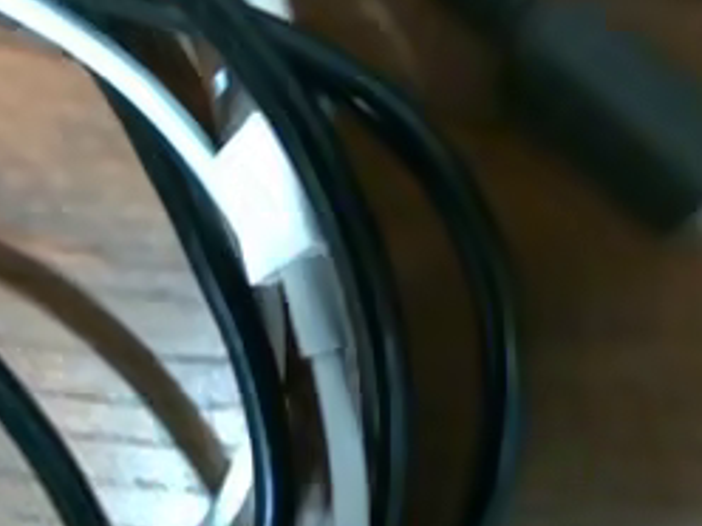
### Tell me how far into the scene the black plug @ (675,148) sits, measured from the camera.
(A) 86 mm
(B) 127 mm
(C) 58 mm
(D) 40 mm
A

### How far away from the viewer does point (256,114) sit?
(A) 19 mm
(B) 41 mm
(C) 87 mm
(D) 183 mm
C

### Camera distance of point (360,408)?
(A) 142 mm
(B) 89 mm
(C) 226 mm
B

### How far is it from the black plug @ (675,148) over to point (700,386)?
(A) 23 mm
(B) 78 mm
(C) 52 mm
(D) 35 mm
A

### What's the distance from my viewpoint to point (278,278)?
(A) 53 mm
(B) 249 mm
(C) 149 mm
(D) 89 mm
D

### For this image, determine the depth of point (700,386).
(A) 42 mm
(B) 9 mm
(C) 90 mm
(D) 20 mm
C

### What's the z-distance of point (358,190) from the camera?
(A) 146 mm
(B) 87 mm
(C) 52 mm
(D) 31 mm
B

